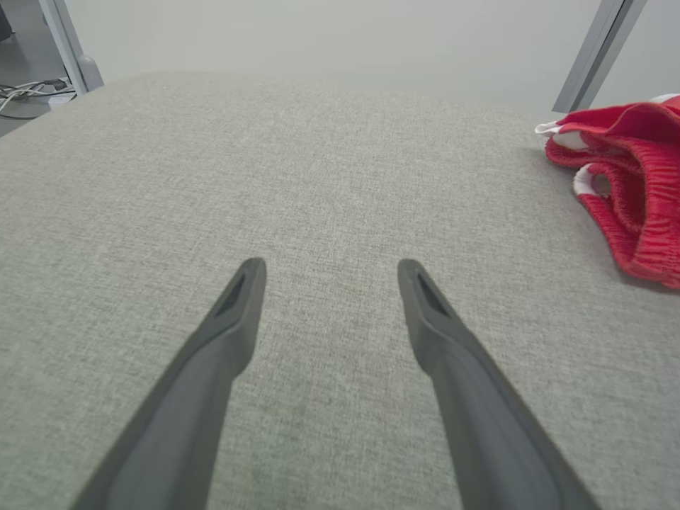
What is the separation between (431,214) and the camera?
196 mm

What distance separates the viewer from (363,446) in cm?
12.0

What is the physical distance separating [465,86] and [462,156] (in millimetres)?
444

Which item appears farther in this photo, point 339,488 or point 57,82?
point 57,82

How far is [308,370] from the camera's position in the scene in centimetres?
13.6

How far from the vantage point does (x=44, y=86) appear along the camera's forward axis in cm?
108.2

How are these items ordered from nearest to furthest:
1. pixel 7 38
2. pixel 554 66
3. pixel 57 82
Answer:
pixel 554 66
pixel 57 82
pixel 7 38

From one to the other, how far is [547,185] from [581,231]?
0.044 m

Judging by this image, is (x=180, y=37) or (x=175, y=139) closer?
(x=175, y=139)

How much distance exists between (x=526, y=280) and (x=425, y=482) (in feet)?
0.332

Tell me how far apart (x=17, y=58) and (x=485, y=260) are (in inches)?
73.83

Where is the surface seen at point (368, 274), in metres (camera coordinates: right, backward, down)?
(0.014, -0.165, 0.009)

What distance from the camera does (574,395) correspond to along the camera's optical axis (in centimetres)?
13.0

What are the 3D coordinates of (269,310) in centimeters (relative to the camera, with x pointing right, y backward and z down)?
(-3.1, -15.2, 2.4)

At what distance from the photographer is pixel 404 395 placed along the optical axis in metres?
0.130

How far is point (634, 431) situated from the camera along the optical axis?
12.2cm

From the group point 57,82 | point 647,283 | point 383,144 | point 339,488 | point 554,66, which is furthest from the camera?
point 57,82

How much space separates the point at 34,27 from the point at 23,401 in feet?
7.222

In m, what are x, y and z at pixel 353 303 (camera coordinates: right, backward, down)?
(0.006, -0.155, 0.021)

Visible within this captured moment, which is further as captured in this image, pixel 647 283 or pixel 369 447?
pixel 647 283

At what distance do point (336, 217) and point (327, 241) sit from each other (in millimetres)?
20

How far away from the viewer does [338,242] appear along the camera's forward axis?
179mm

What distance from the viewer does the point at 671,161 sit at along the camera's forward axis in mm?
150
